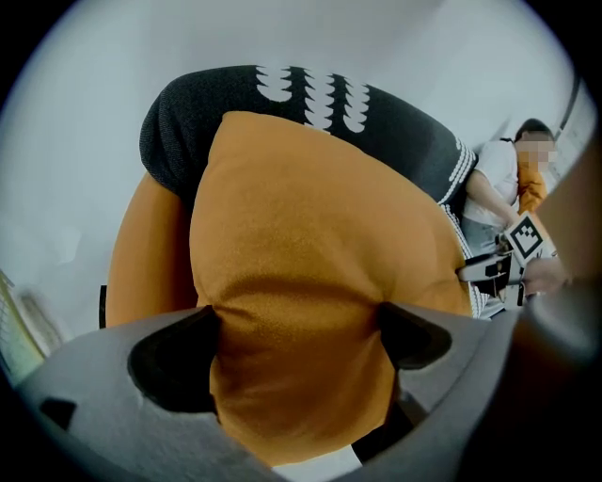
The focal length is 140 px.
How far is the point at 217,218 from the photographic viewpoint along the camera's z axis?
0.312ft

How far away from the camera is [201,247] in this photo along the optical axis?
95 mm

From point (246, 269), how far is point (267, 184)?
6.3cm

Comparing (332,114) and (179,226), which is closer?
(179,226)

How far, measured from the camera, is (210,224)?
96 mm

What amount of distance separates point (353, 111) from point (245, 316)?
29.7 cm

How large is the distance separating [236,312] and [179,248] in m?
0.136

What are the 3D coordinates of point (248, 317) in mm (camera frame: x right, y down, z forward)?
(-32, 48, 77)

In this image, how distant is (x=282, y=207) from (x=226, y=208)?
42 mm

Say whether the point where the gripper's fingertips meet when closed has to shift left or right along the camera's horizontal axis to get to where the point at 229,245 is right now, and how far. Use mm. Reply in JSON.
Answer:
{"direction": "left", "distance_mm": 56}

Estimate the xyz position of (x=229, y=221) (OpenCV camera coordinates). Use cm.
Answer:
(-5.0, -1.2, 9.3)

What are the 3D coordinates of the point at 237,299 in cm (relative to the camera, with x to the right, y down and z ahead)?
(-4.0, 3.9, 8.0)

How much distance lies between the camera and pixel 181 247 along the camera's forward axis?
0.491 feet

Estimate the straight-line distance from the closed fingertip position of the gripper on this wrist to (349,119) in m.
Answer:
0.268

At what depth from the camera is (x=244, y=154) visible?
0.106m

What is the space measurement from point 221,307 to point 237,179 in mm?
94

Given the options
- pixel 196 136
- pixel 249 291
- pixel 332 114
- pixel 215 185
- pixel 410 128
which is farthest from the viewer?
pixel 410 128

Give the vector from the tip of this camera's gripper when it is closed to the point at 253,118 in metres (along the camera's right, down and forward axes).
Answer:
(-0.057, -0.176, 0.005)

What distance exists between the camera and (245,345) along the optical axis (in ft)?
0.248

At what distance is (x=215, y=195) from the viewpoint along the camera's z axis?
0.329 feet

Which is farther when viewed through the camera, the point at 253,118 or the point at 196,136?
the point at 196,136

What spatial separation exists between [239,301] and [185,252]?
137 millimetres

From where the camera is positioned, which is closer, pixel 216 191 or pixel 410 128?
pixel 216 191

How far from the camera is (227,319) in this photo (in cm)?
7.9

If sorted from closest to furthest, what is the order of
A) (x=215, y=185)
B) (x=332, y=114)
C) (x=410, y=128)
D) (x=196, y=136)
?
1. (x=215, y=185)
2. (x=196, y=136)
3. (x=332, y=114)
4. (x=410, y=128)

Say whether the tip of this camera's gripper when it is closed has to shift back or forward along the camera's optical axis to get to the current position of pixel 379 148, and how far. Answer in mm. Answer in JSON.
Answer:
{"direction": "forward", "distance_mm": 123}

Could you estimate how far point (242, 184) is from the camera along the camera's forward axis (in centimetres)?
9.9
